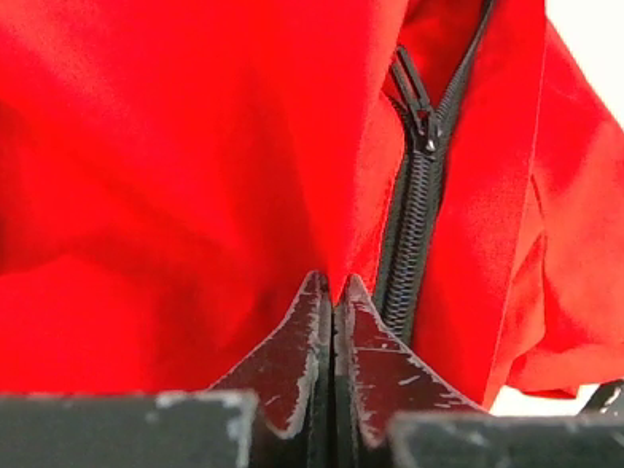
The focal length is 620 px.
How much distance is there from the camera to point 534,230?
283 mm

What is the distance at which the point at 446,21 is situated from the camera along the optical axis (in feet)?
1.029

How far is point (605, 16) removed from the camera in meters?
0.437

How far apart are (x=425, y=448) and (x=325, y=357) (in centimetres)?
6.8

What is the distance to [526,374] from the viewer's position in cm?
30.8

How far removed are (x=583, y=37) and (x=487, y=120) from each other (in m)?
0.202

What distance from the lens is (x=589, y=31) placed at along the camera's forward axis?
0.428 metres

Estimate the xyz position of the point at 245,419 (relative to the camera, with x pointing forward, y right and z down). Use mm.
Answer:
(36, -4, 10)

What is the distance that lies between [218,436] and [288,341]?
71 millimetres

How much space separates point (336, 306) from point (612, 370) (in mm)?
253

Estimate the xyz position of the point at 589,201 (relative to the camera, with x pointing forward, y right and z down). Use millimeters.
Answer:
(300, 136, -16)

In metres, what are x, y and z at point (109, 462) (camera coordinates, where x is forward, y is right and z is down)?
(0.033, -0.011, 0.012)

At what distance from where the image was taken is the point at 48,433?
3.4 centimetres

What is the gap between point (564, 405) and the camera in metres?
0.358

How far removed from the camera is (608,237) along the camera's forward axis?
11.72 inches

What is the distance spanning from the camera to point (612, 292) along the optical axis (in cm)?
29.1
